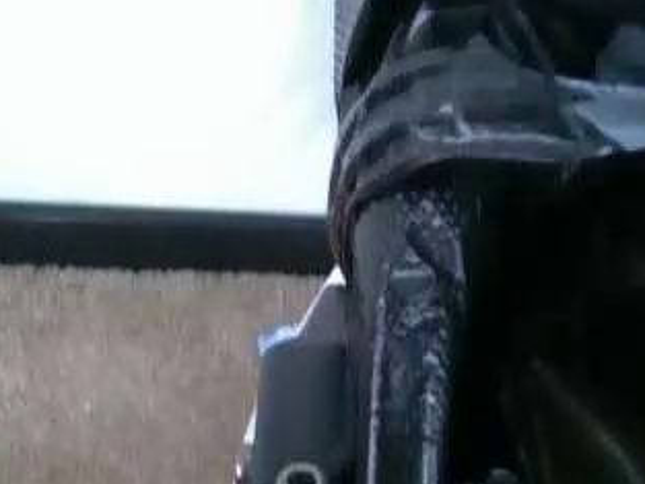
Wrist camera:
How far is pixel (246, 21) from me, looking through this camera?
420 mm
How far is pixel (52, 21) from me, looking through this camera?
390 mm
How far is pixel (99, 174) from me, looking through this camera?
476 mm
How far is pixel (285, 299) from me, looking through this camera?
575 mm
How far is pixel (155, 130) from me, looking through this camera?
460 mm
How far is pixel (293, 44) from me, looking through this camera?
437 mm
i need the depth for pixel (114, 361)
502 mm
